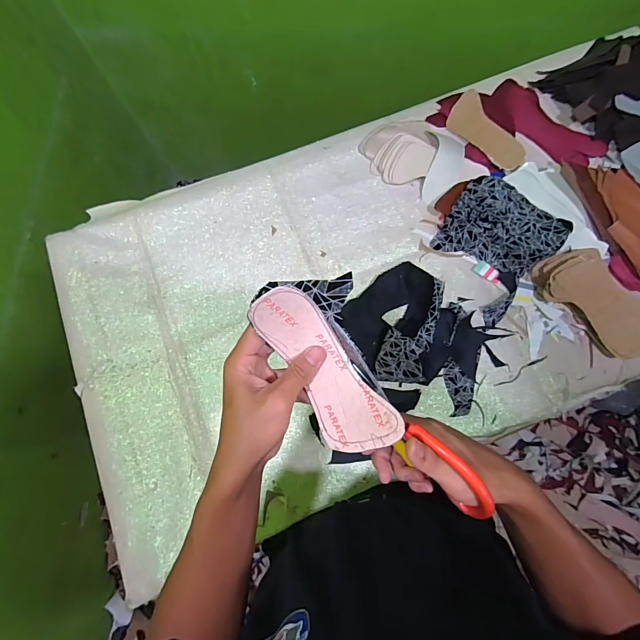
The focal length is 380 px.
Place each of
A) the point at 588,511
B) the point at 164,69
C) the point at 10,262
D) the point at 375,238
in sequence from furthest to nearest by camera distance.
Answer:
1. the point at 588,511
2. the point at 164,69
3. the point at 10,262
4. the point at 375,238

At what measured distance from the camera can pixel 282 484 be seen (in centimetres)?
57.8

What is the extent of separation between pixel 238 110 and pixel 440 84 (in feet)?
1.886

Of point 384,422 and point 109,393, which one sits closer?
point 384,422

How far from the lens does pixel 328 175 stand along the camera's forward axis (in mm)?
691

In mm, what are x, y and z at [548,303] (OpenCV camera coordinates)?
(379, -27, 623)

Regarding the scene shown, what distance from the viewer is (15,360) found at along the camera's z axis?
2.644 feet

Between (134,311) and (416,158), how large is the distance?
0.557 metres

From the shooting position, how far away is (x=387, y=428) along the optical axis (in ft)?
0.964

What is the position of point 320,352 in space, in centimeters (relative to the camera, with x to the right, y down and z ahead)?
(0.0, 2.7, 32.1)

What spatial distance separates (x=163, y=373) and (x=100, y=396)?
0.101 meters

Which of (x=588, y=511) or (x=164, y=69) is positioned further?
(x=588, y=511)

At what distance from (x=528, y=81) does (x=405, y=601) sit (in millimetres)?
875

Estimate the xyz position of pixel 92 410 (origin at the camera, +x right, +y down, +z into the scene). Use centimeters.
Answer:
(-36.0, 14.4, 60.2)

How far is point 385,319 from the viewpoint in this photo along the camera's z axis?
62.4 cm

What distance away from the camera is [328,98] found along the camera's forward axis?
1.016 meters

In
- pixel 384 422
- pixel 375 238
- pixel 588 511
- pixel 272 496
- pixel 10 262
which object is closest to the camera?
pixel 384 422

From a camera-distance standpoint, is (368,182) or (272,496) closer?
(272,496)

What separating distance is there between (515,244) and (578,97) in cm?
30.4

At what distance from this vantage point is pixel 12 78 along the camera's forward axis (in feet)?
2.465

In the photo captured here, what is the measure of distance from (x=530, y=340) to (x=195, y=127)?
3.696 ft

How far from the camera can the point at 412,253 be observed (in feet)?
2.125

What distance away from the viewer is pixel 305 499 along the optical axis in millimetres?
568
